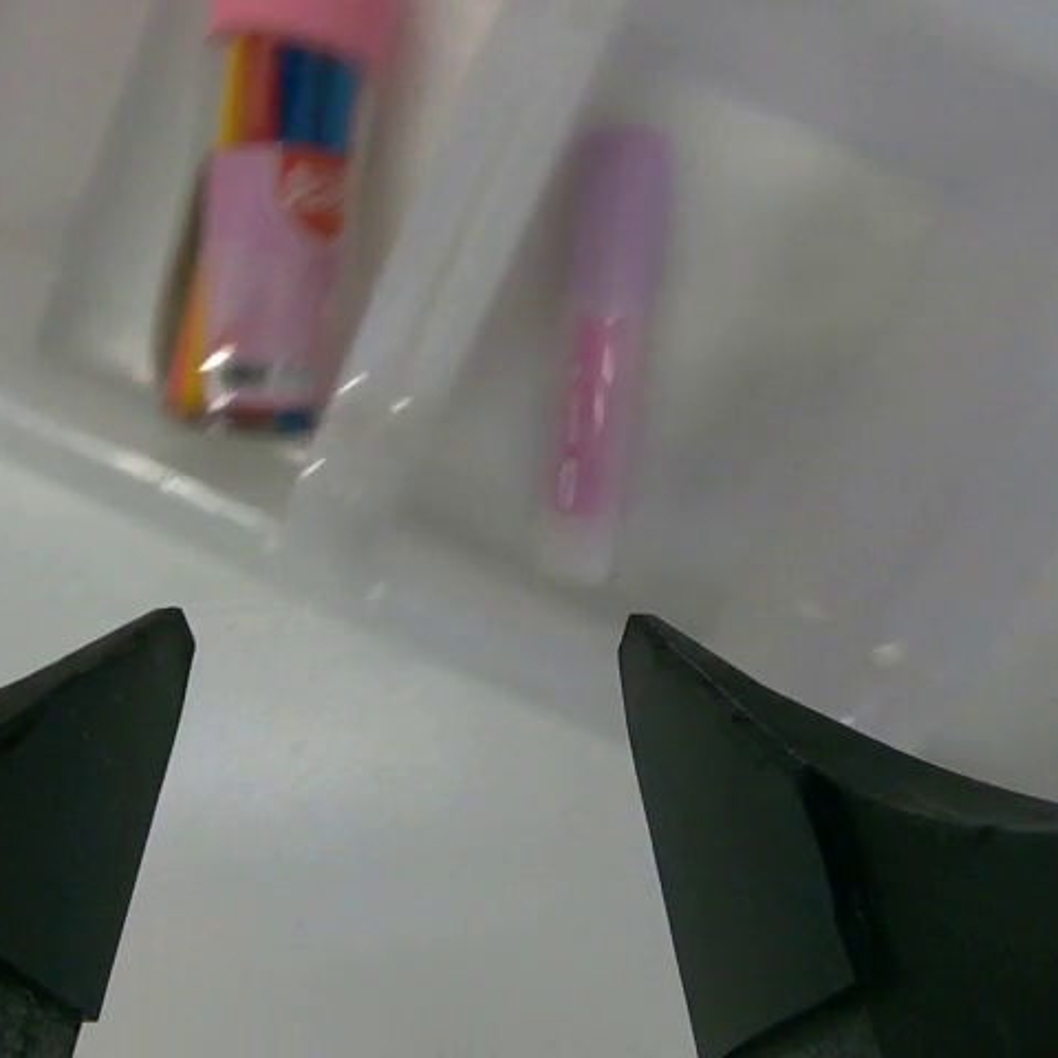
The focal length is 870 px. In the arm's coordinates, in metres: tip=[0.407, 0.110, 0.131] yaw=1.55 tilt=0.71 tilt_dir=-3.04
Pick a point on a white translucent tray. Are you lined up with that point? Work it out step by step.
White translucent tray: pixel (878, 512)
Where the gripper would land if it went straight down: (451, 532)
Error right in the picture ≈ 0.122 m
Error up in the picture ≈ 0.007 m
Picture right, in the arm's axes = (cos(yaw), sin(yaw)) = (cos(1.55), sin(1.55)) = (0.021, 1.000)
Picture up, in the arm's axes = (-sin(yaw), cos(yaw)) = (-1.000, 0.021)
Move = error right · picture right + error up · picture up = 0.122 · (0.021, 1.000) + 0.007 · (-1.000, 0.021) = (-0.004, 0.122) m
Target = tip + move = (0.407, 0.110) + (-0.004, 0.122) = (0.403, 0.232) m
Length of the move = √((-0.004)² + 0.122²) = 0.122 m
Lined up (within 0.02 m)? 0.122 ≥ 0.02, so no
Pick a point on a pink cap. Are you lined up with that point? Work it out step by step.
Pink cap: pixel (362, 38)
Where the gripper would land if it went straight down: (451, 532)
Error right in the picture ≈ -0.021 m
Error up in the picture ≈ 0.126 m
Picture right, in the arm's axes = (cos(yaw), sin(yaw)) = (cos(1.55), sin(1.55)) = (0.021, 1.000)
Picture up, in the arm's axes = (-sin(yaw), cos(yaw)) = (-1.000, 0.021)
Move = error right · picture right + error up · picture up = -0.021 · (0.021, 1.000) + 0.126 · (-1.000, 0.021) = (-0.126, -0.018) m
Target = tip + move = (0.407, 0.110) + (-0.126, -0.018) = (0.281, 0.092) m
Length of the move = √((-0.126)² + (-0.018)²) = 0.127 m
Lined up (within 0.02 m)? 0.127 ≥ 0.02, so no
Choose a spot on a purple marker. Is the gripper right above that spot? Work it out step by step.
Purple marker: pixel (622, 166)
Where the gripper would land if it went straight down: (451, 532)
Error right in the picture ≈ 0.045 m
Error up in the picture ≈ 0.098 m
Picture right, in the arm's axes = (cos(yaw), sin(yaw)) = (cos(1.55), sin(1.55)) = (0.021, 1.000)
Picture up, in the arm's axes = (-sin(yaw), cos(yaw)) = (-1.000, 0.021)
Move = error right · picture right + error up · picture up = 0.045 · (0.021, 1.000) + 0.098 · (-1.000, 0.021) = (-0.097, 0.047) m
Target = tip + move = (0.407, 0.110) + (-0.097, 0.047) = (0.310, 0.157) m
Length of the move = √((-0.097)² + 0.047²) = 0.108 m
Lined up (within 0.02 m)? 0.108 ≥ 0.02, so no
